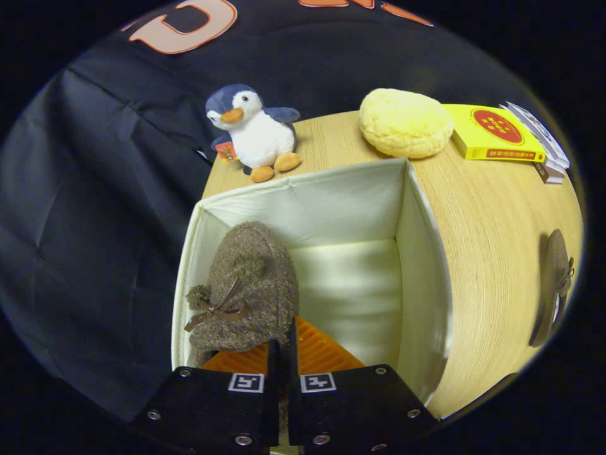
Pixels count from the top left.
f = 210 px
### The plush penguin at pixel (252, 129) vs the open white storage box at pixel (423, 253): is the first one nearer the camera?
Nope.

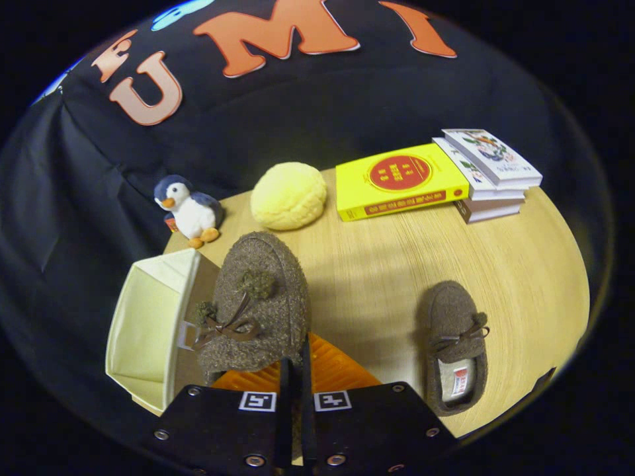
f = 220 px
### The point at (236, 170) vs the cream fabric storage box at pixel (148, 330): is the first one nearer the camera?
Nope.

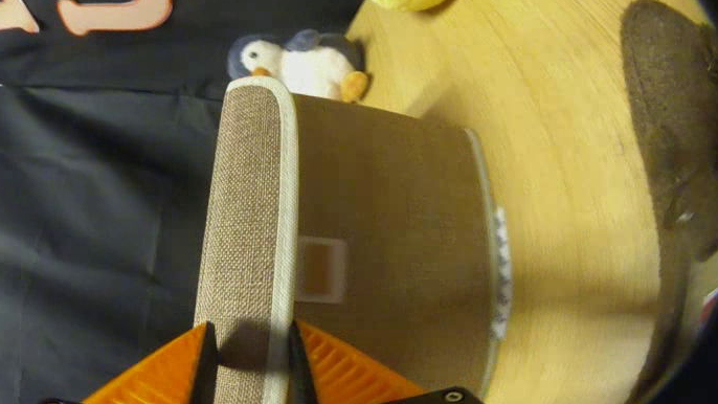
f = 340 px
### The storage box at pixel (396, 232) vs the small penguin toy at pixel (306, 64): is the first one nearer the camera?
Yep.

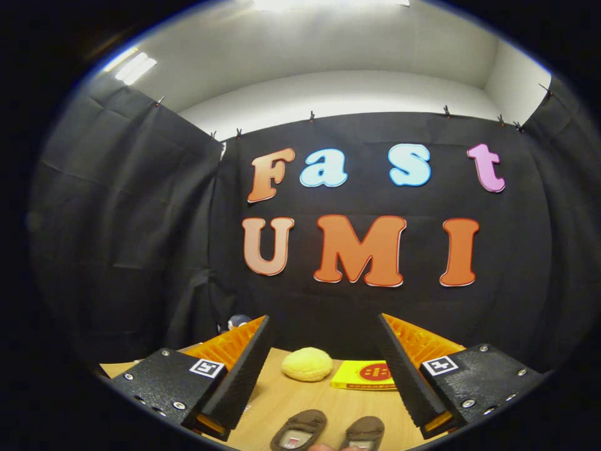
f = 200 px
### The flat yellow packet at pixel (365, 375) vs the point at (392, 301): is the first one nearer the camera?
Yep.

